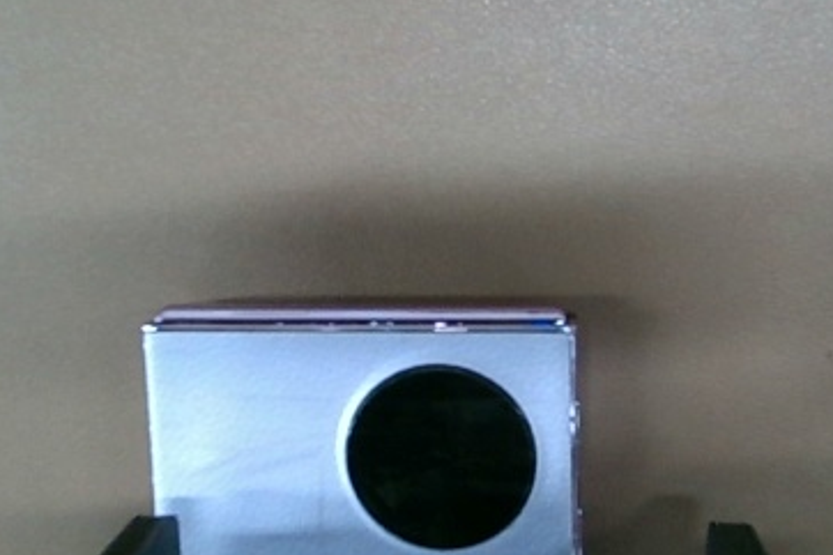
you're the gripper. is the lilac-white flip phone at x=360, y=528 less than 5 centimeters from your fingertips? Yep
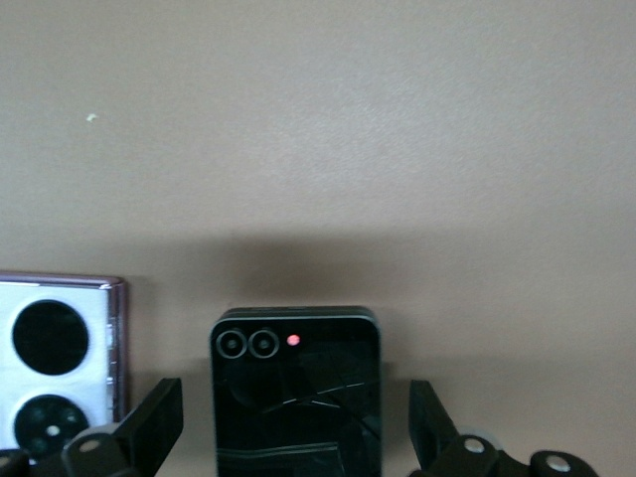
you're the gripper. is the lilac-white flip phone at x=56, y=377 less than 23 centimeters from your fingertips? Yep
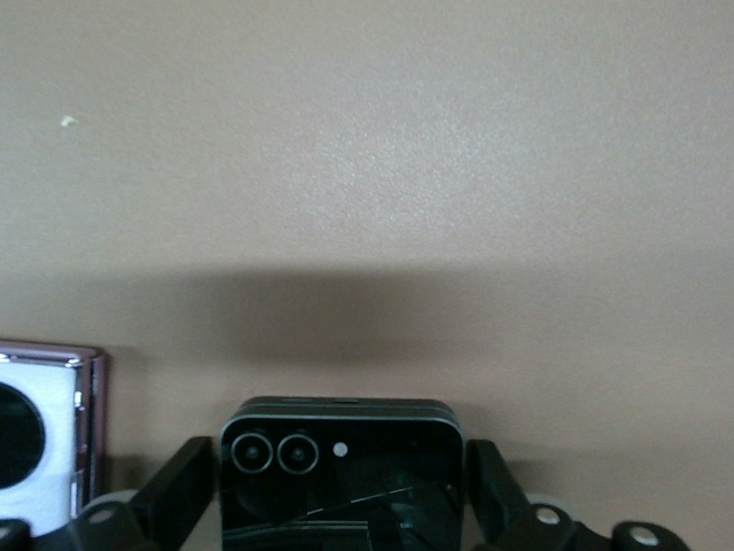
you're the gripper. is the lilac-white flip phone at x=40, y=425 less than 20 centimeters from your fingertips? Yep
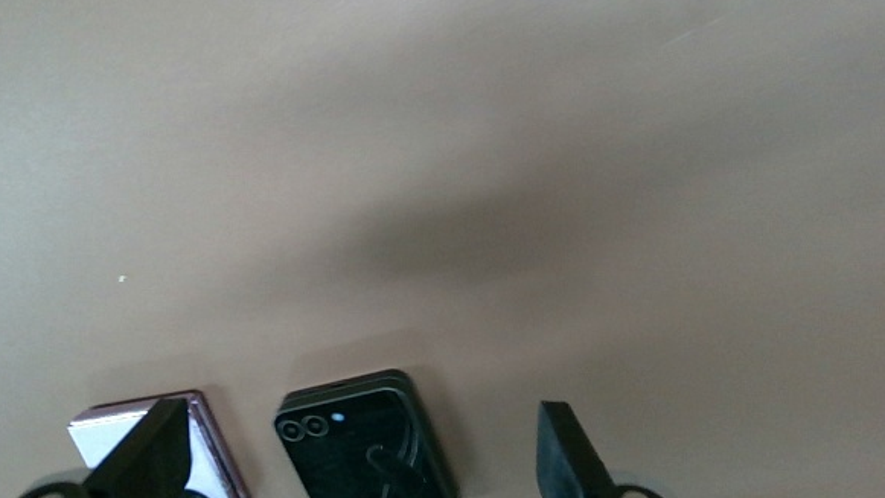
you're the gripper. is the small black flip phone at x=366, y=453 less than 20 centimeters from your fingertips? Yep
